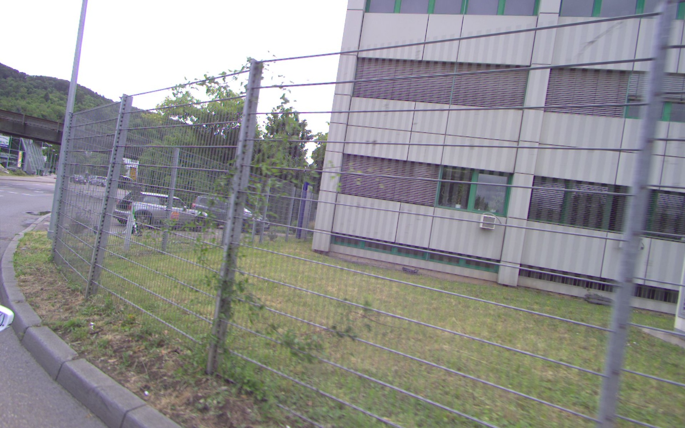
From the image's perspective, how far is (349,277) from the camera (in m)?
8.60

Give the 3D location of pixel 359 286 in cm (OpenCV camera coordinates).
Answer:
(32, 123, 720)

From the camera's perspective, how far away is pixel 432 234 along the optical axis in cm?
1415

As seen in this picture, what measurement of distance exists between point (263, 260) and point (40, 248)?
4.68 meters

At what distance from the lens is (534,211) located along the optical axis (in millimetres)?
13730

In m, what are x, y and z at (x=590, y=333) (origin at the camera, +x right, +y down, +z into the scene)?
(4.29, 1.83, 6.13)

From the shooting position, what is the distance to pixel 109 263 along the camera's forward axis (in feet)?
20.7

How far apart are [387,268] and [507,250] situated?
4588mm

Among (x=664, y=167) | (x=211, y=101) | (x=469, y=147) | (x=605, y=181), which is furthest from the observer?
(x=605, y=181)

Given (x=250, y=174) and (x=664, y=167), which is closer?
(x=664, y=167)

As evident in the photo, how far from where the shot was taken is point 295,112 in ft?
8.64

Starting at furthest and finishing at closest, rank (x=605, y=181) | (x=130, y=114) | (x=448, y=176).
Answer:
(x=448, y=176) > (x=605, y=181) > (x=130, y=114)

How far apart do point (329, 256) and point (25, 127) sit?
113 feet

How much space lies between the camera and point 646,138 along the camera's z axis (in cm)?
158

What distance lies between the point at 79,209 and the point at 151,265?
1822mm

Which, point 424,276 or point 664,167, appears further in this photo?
point 424,276

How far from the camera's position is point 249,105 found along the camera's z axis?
9.15 feet

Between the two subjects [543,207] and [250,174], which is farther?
[543,207]

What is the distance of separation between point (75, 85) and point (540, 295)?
1498cm

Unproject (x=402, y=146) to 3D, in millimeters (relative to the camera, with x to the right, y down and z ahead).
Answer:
(355, -449, 2138)

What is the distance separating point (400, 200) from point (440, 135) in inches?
501

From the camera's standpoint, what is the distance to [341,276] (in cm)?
848

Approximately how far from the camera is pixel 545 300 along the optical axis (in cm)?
1044
